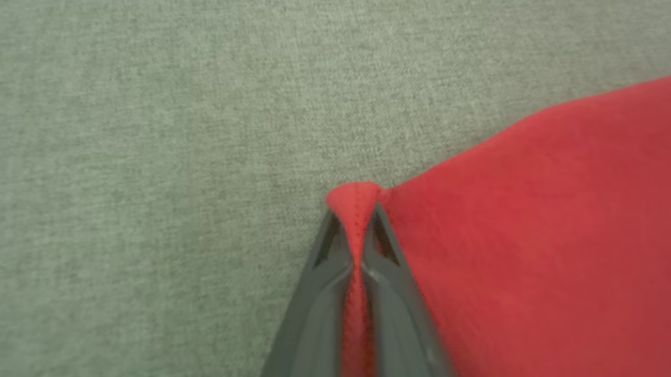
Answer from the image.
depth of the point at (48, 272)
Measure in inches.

3.5

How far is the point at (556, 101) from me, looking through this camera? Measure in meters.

0.120

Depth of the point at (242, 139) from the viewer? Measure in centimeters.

10.5

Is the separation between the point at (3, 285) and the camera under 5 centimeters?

no

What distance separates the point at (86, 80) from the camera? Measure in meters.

0.108

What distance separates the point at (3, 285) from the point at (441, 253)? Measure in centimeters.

10.8

